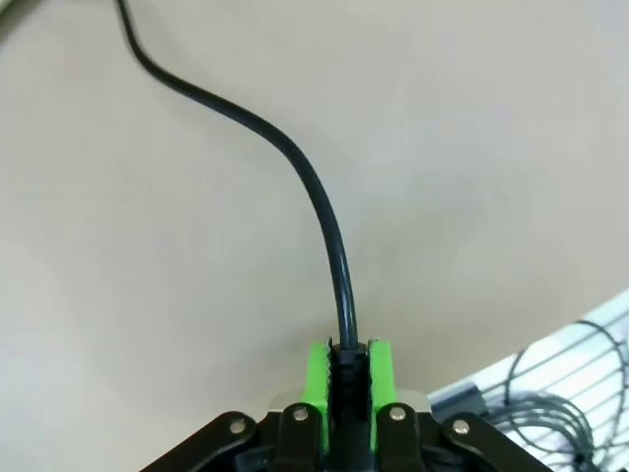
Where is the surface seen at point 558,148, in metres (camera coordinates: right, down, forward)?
(0.143, -0.054, 0.207)

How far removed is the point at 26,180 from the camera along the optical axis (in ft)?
0.851

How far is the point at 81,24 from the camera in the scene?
24.3cm

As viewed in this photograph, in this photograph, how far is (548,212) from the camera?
0.691ft

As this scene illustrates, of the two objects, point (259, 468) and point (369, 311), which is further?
point (369, 311)

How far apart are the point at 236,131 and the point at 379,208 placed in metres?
0.095

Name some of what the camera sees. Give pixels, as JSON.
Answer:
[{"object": "cable", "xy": [309, 180]}]

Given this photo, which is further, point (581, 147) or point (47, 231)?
point (47, 231)

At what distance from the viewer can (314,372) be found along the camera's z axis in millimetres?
125

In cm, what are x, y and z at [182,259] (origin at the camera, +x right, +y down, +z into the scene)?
(-8.2, 1.4, 24.4)

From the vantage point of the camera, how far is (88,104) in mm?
246

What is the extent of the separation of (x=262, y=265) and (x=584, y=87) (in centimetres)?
22.7

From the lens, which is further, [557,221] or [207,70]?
[207,70]

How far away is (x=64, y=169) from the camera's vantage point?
253 mm

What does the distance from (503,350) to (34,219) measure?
1.120 ft

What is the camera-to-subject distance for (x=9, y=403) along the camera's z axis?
28.5 centimetres

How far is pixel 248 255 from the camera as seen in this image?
237 millimetres

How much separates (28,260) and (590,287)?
39.9cm
